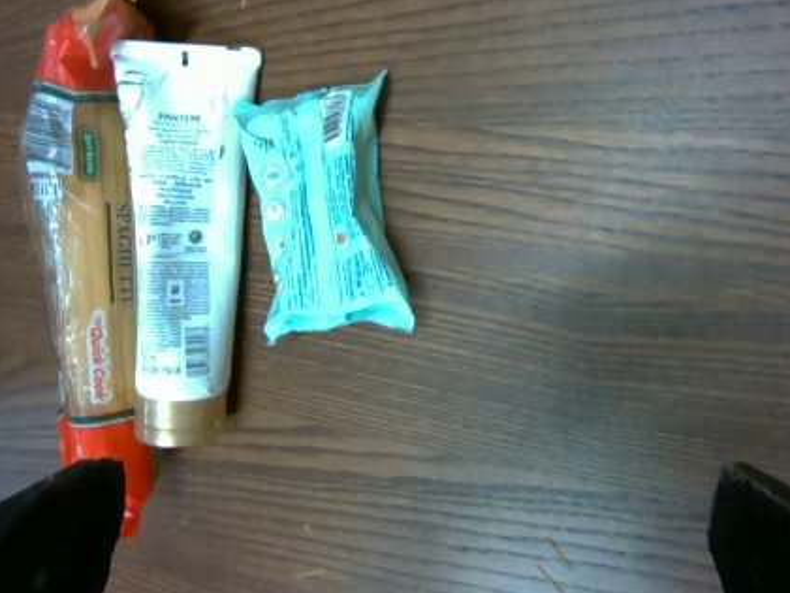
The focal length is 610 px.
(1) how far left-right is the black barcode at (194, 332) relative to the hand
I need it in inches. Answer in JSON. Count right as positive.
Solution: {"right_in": -4.5}
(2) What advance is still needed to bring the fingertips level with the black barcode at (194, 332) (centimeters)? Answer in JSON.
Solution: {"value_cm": 20.4}
